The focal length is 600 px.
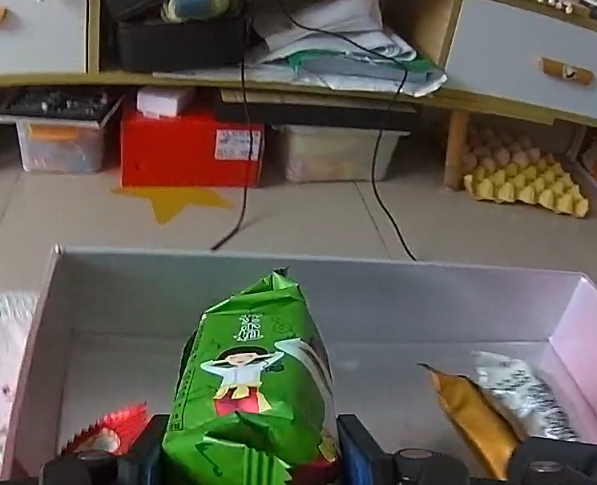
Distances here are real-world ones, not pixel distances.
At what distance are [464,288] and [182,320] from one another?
0.13 metres

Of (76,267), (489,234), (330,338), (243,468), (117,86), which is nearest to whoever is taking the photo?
(243,468)

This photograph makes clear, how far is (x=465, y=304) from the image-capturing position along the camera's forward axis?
270mm

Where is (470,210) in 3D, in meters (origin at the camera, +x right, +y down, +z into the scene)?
(0.314, -0.060, 1.057)

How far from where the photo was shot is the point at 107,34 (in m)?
0.81

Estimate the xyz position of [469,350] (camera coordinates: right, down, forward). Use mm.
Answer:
(83, 51, 276)

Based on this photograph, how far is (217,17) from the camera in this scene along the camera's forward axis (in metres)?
0.79

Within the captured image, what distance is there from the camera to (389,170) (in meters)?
1.11

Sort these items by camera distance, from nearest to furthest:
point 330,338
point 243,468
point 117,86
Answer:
point 243,468
point 330,338
point 117,86

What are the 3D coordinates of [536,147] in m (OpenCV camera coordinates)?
(0.532, -0.218, 1.251)

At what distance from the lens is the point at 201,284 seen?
0.23 m

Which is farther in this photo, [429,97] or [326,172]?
[326,172]

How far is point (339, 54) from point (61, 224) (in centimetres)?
48.5

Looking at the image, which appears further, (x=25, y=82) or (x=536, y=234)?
(x=536, y=234)

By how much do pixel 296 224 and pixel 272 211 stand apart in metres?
0.05

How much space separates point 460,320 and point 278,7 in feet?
2.53

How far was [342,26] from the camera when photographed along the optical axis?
88.9 cm

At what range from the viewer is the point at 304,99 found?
2.999 ft

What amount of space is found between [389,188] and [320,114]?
0.21 metres

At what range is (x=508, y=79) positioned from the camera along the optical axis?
0.95 m

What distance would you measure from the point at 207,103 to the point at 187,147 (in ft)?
0.25

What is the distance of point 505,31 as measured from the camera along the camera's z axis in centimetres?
89.1

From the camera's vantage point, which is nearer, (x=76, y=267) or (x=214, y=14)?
(x=76, y=267)
